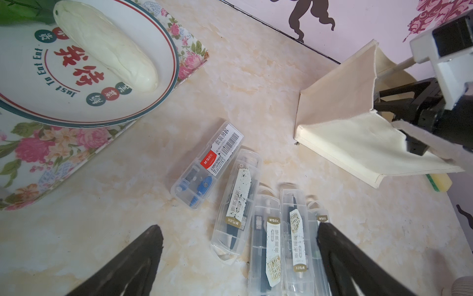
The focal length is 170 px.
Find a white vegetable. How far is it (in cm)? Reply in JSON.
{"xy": [84, 24], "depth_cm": 17.8}
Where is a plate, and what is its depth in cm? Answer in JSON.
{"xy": [58, 87], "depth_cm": 18.7}
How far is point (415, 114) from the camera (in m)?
0.213
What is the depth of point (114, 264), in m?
0.066
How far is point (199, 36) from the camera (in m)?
0.312
